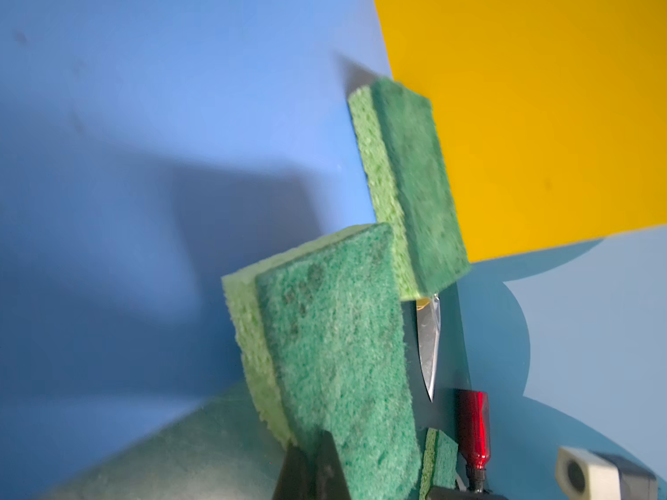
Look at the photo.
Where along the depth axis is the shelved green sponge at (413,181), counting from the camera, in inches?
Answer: Its depth is about 7.2 in.
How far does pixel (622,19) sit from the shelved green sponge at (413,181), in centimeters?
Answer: Looks like 11.4 cm.
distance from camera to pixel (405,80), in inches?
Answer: That's 9.1 in.
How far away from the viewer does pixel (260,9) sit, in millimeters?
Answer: It's roughly 134 mm from the lens.
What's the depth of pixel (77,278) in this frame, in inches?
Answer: About 2.7 in.
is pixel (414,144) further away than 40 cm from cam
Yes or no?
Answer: no
